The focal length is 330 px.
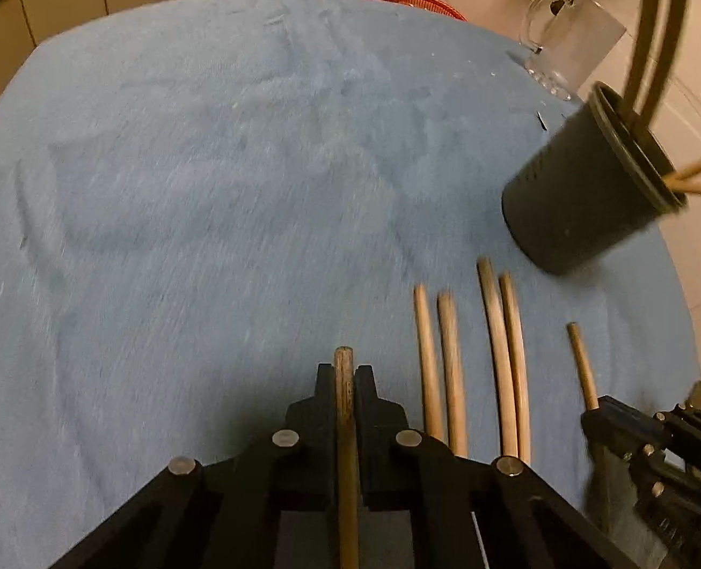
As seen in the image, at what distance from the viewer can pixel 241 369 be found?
11.9cm

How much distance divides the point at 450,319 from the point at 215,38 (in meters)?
0.266

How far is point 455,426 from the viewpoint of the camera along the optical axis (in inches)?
5.04

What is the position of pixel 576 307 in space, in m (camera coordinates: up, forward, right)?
(-0.014, 0.176, 0.146)

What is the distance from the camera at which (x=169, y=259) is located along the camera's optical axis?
0.414 feet

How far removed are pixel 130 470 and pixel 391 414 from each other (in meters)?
0.103

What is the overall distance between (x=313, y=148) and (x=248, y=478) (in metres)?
0.157

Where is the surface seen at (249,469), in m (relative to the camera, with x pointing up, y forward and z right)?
(-0.041, 0.062, -0.022)

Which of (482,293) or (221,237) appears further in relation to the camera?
(482,293)

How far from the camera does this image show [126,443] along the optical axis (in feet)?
0.312

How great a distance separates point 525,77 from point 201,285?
1.336 ft

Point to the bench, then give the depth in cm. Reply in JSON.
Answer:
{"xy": [180, 190], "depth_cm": 13.9}

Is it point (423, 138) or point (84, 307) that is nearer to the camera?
point (84, 307)

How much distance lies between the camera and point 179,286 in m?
0.123

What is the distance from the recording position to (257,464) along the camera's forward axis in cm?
6.4

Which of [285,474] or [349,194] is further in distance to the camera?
[349,194]

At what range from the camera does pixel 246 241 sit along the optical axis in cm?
13.8

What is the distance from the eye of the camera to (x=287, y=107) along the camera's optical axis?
0.175 meters
